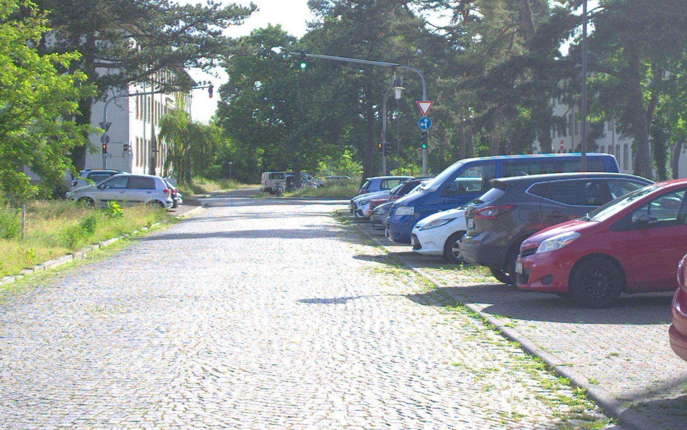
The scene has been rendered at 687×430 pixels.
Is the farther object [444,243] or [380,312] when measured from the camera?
[444,243]

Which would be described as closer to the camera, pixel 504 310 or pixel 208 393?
pixel 208 393

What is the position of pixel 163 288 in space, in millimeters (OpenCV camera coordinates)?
(-2297, 929, 18054)

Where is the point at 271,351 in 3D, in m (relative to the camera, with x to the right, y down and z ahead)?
(-0.60, 1.13, 11.74)

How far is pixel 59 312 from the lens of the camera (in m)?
15.2

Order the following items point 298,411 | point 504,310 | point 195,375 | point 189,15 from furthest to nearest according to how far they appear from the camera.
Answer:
point 189,15
point 504,310
point 195,375
point 298,411

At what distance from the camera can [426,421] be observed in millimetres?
8620

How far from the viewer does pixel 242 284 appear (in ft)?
60.6

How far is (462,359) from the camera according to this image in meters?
11.7

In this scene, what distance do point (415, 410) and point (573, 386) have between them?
2.15 meters

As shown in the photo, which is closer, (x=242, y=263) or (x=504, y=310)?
(x=504, y=310)

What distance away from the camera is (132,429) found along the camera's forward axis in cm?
827

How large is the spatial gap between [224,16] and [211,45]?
104 inches

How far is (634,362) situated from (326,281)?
8122mm

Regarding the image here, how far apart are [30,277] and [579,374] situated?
11.7 metres

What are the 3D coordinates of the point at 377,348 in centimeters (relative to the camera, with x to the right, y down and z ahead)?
(30, 115, 1225)

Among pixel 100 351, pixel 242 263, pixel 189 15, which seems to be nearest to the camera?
pixel 100 351

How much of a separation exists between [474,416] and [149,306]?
7.73m

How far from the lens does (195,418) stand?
859 cm

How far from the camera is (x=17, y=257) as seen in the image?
73.3 ft

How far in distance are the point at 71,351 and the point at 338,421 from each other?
396 cm

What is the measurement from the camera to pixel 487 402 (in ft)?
31.0

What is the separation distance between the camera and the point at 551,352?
1230cm
